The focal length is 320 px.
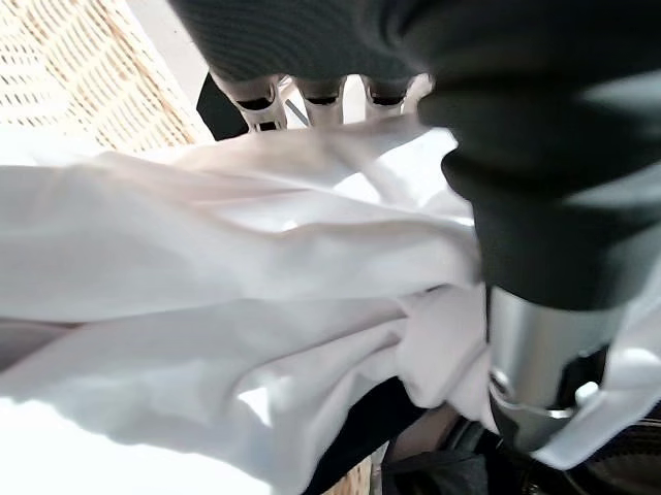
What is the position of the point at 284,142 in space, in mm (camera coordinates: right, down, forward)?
(-18, -41, 107)

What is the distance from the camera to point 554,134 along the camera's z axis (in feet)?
0.13

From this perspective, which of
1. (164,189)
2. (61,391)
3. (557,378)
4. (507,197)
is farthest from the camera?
(61,391)

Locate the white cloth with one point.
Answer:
[208,259]

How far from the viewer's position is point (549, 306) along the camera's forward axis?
0.198ft

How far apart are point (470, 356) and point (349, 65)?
0.329ft

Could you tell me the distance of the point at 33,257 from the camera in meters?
0.11

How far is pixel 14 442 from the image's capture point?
3.71 inches

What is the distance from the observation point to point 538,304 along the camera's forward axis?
6.3 centimetres

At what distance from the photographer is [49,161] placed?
0.09 metres

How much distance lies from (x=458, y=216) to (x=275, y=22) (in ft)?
0.27

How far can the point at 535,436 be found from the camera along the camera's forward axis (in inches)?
3.11

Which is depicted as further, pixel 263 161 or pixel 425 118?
pixel 263 161

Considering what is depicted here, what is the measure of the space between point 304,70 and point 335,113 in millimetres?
59

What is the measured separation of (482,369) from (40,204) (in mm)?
147

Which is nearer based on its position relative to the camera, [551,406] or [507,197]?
[507,197]

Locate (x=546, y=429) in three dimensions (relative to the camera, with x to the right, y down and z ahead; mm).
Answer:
(50, 39, 77)

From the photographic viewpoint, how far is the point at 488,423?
0.361 ft
